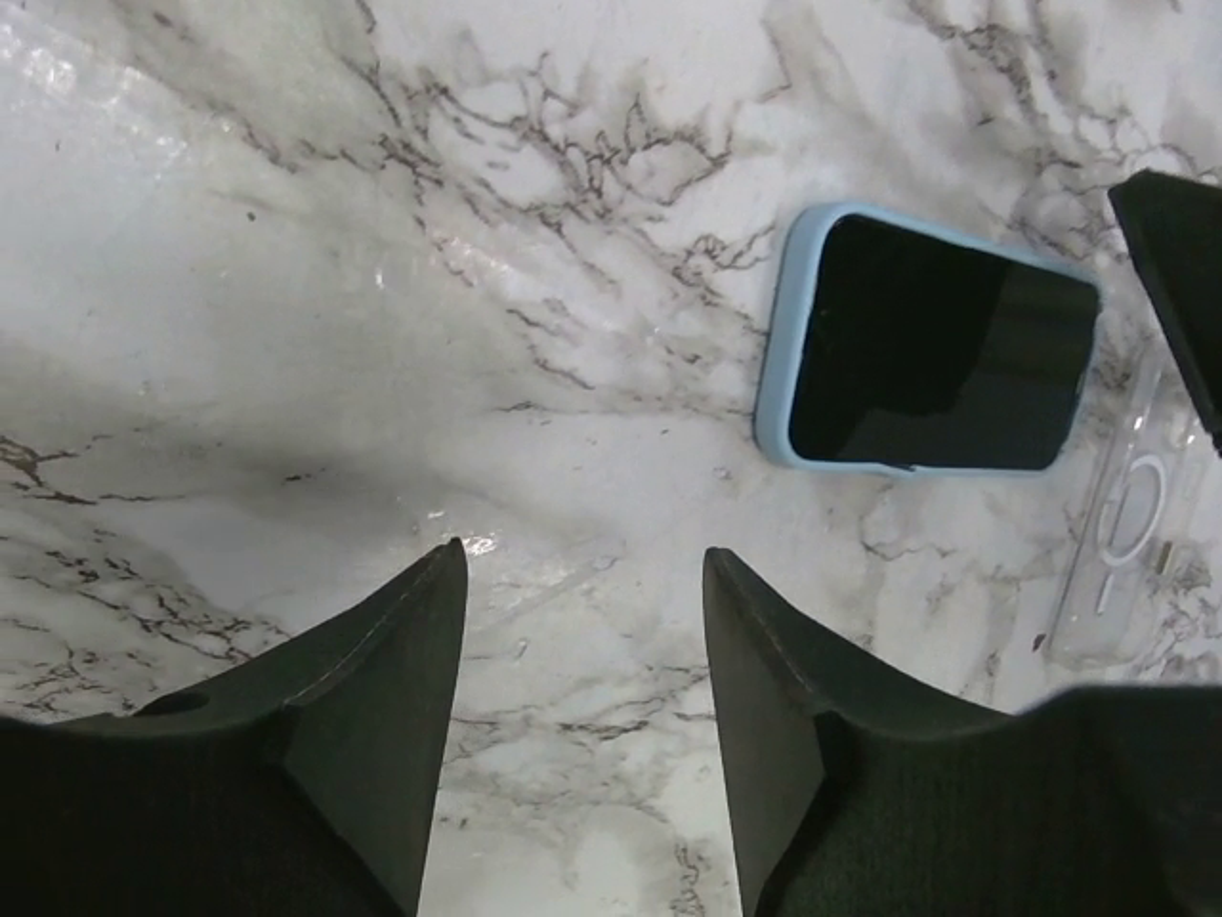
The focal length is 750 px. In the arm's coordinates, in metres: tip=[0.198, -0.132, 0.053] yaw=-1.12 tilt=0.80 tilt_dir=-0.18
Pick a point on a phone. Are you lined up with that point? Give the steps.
Phone: at (930, 348)
Spot straight below the gripper: (501, 508)
Gap right in the image ≈ 0.137 m
Gap up in the image ≈ 0.034 m
Image right, in the arm's axes = (cos(yaw), sin(yaw)) = (cos(-1.12), sin(-1.12)) = (0.436, -0.900)
Image up, in the arm's axes = (-sin(yaw), cos(yaw)) = (0.900, 0.436)
Move = gap right · image right + gap up · image up = 0.137 · (0.436, -0.900) + 0.034 · (0.900, 0.436) = (0.090, -0.108) m
New position = tip + move = (0.198, -0.132) + (0.090, -0.108) = (0.288, -0.240) m
Length of the move = √(0.090² + (-0.108)²) = 0.141 m
Lined up (within 0.02 m)? 0.141 ≥ 0.02, so no
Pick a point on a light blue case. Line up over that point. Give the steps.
Light blue case: at (804, 247)
Spot straight below the gripper: (501, 508)
Gap right in the image ≈ 0.085 m
Gap up in the image ≈ 0.062 m
Image right, in the arm's axes = (cos(yaw), sin(yaw)) = (cos(-1.12), sin(-1.12)) = (0.436, -0.900)
Image up, in the arm's axes = (-sin(yaw), cos(yaw)) = (0.900, 0.436)
Move = gap right · image right + gap up · image up = 0.085 · (0.436, -0.900) + 0.062 · (0.900, 0.436) = (0.093, -0.049) m
New position = tip + move = (0.198, -0.132) + (0.093, -0.049) = (0.291, -0.181) m
Length of the move = √(0.093² + (-0.049)²) = 0.105 m
Lined up to begin with (within 0.02 m)? 0.105 ≥ 0.02, so no
